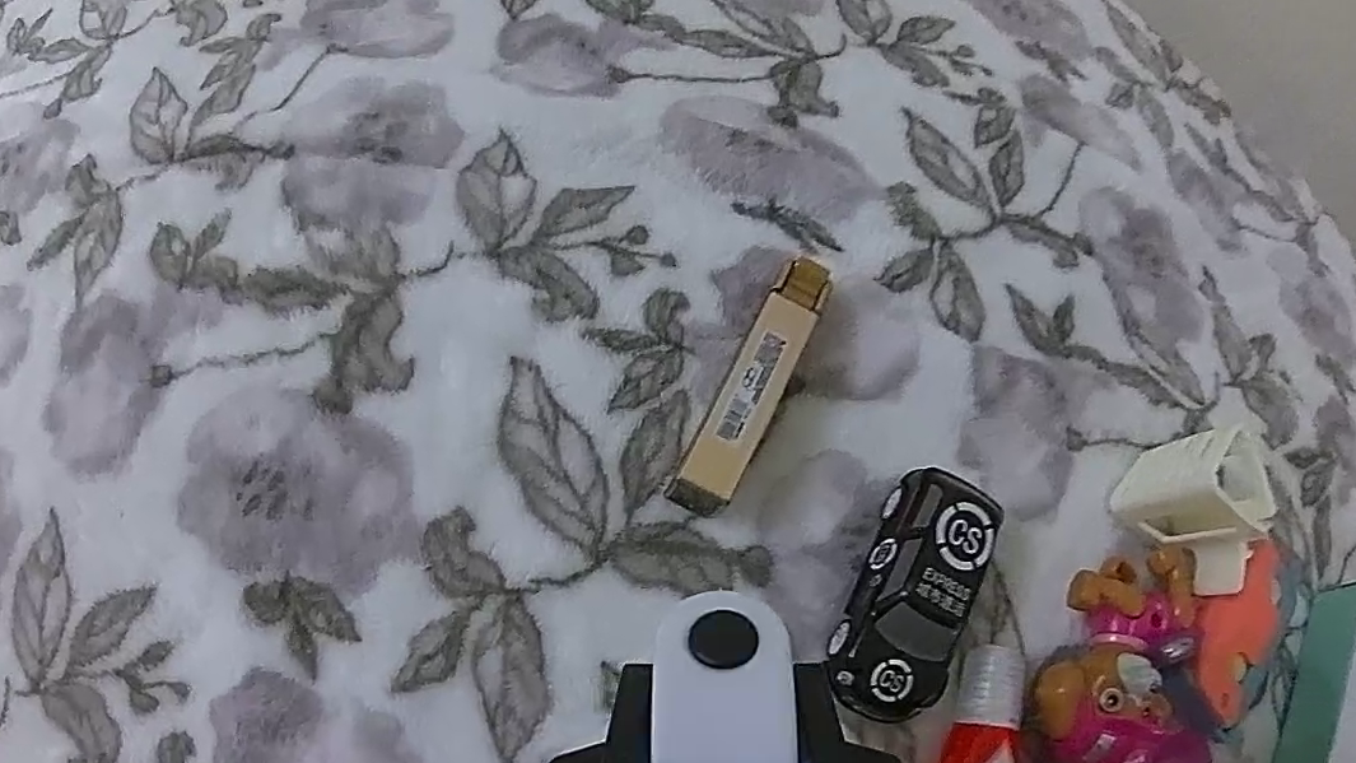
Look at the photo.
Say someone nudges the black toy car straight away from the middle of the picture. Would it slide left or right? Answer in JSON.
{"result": "right"}

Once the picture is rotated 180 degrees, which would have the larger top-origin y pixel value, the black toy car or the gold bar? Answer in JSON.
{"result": "the gold bar"}

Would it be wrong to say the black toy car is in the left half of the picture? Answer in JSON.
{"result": "yes"}

